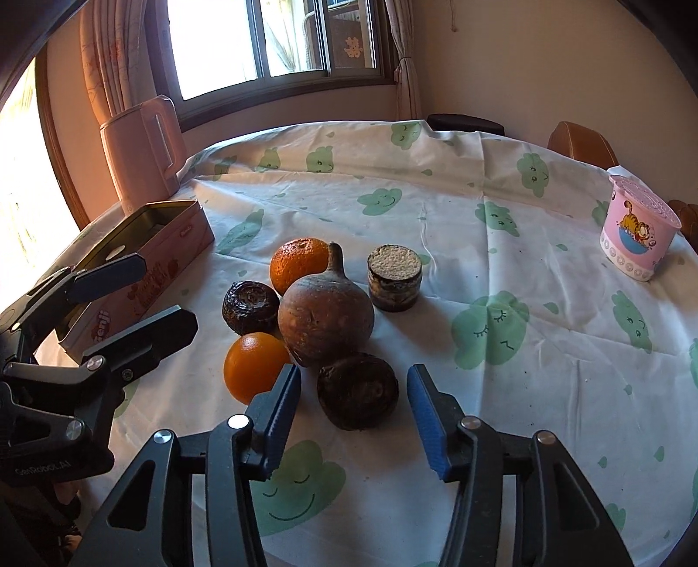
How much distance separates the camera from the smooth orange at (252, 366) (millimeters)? 116 mm, roughly.
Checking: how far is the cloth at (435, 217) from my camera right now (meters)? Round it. The depth is 0.24 m.
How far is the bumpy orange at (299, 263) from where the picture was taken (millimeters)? Somewhere near 160 mm.
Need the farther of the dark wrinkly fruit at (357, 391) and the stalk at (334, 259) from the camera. The stalk is further.
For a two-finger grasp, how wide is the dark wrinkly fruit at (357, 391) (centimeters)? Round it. About 4 cm.
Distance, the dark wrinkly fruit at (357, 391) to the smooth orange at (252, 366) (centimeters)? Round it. 5 cm or so.
